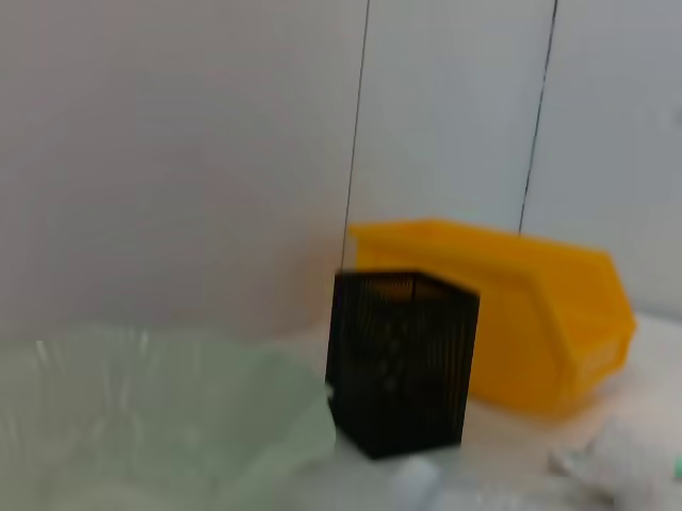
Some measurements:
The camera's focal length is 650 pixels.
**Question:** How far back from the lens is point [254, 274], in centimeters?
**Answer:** 59.3 centimeters

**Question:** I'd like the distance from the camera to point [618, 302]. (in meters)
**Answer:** 0.559 meters

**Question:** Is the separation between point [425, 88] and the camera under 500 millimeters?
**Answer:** no

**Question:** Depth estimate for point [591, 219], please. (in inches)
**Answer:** 35.7 inches

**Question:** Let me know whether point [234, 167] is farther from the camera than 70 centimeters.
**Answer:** no

